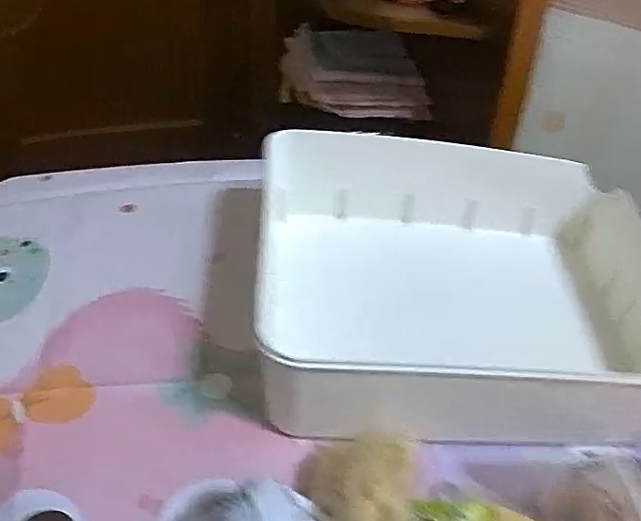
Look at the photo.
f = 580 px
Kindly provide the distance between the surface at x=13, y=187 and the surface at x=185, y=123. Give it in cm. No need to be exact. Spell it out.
One hundred twelve centimetres.
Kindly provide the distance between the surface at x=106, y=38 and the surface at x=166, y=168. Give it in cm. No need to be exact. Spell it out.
One hundred four centimetres.
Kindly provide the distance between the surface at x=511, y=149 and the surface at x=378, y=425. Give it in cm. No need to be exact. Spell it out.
Eighty-six centimetres.
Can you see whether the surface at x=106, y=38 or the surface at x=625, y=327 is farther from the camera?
The surface at x=106, y=38.
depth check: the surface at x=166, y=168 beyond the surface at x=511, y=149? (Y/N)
N.
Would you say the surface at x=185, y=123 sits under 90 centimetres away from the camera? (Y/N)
N.
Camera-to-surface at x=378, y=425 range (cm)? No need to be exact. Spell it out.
Thirty-four centimetres.
